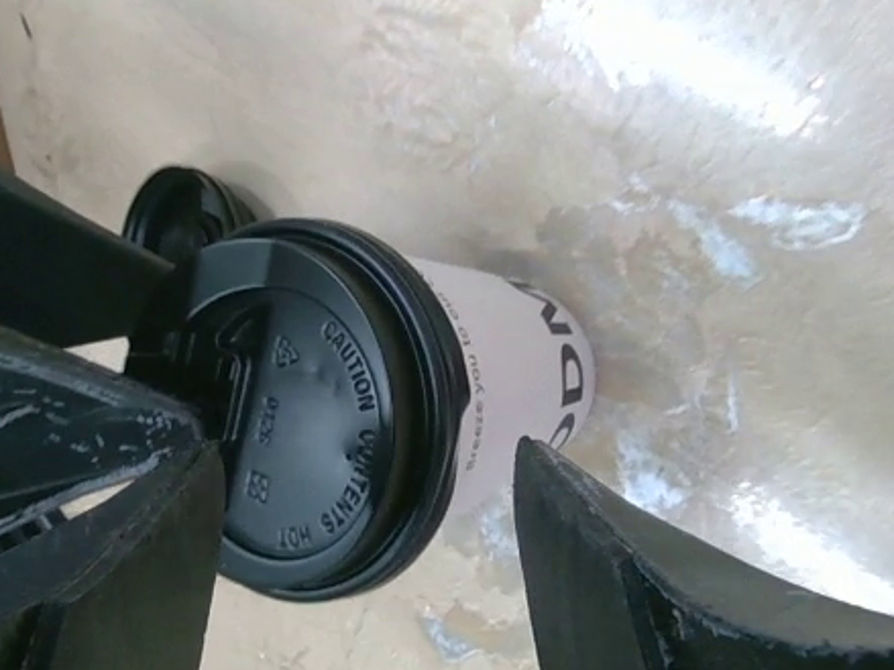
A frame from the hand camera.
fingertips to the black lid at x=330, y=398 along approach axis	2.0 cm
